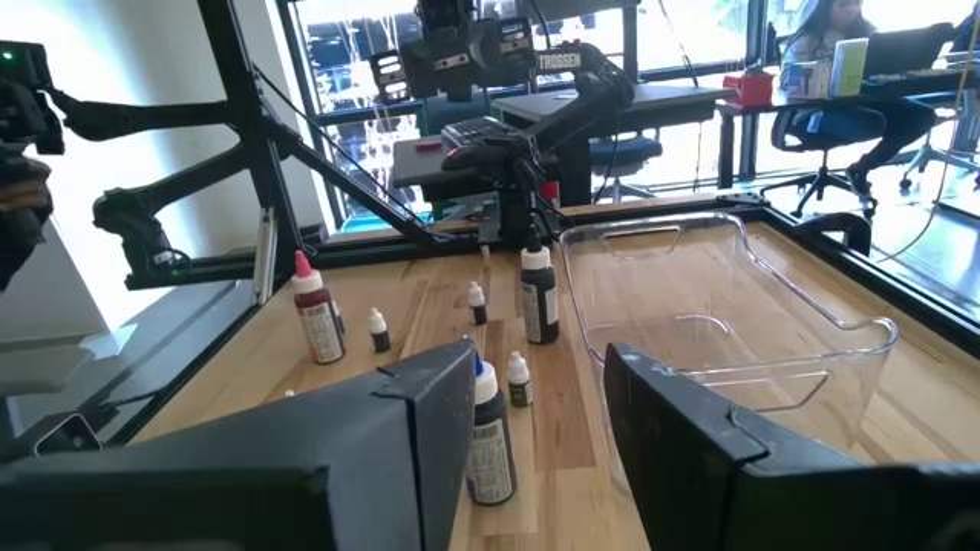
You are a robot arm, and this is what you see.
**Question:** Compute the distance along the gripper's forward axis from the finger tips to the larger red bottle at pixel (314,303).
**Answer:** around 35.6 cm

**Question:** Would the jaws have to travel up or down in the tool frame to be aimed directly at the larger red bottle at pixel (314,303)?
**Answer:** down

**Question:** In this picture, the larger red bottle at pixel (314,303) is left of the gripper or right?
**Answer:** left

